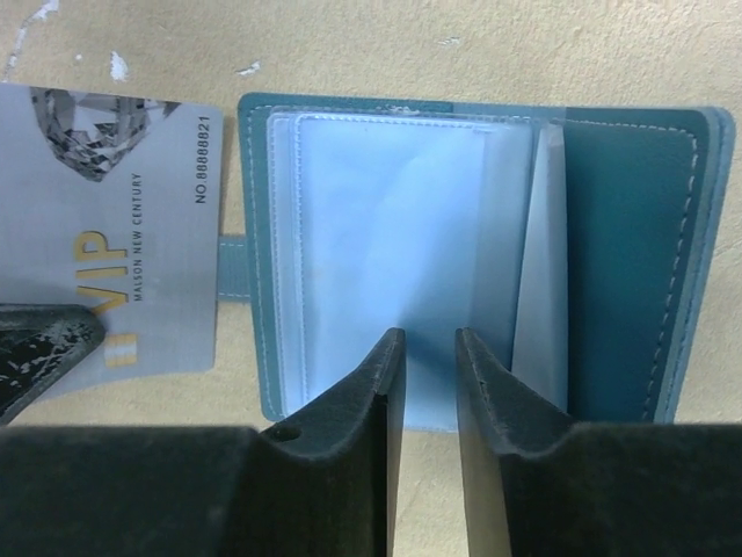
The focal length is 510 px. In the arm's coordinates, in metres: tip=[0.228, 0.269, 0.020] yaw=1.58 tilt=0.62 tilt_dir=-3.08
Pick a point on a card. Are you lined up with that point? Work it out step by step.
Card: pixel (95, 165)
Where the gripper would land if it went straight down: (430, 334)
Gap right in the image ≈ -0.082 m
Gap up in the image ≈ 0.051 m
Image right, in the arm's axes = (cos(yaw), sin(yaw)) = (cos(1.58), sin(1.58)) = (-0.009, 1.000)
Image up, in the arm's axes = (-sin(yaw), cos(yaw)) = (-1.000, -0.009)
Move = gap right × image right + gap up × image up = -0.082 × (-0.009, 1.000) + 0.051 × (-1.000, -0.009) = (-0.050, -0.082) m
Goal = tip + move = (0.228, 0.269) + (-0.050, -0.082) = (0.178, 0.187) m
Length of the move = √((-0.050)² + (-0.082)²) = 0.096 m
Lined up (within 0.02 m)? 0.096 ≥ 0.02, so no
